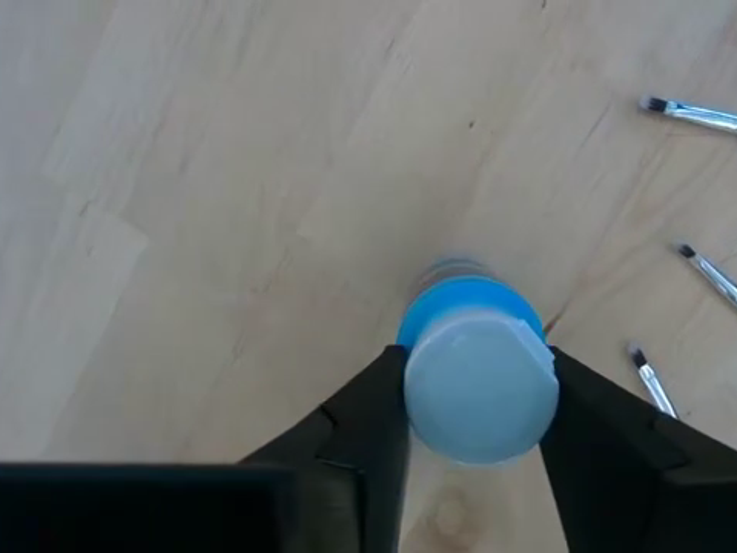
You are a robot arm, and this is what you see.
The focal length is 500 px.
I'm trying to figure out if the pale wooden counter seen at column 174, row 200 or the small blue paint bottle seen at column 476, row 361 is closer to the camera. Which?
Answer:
It's the small blue paint bottle.
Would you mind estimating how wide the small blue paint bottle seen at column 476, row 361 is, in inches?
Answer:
1.0 inches or so.
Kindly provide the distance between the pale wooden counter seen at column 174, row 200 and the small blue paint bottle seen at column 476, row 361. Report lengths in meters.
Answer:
I get 0.146 meters.
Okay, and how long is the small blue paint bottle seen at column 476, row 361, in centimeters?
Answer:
close to 3.9 centimeters
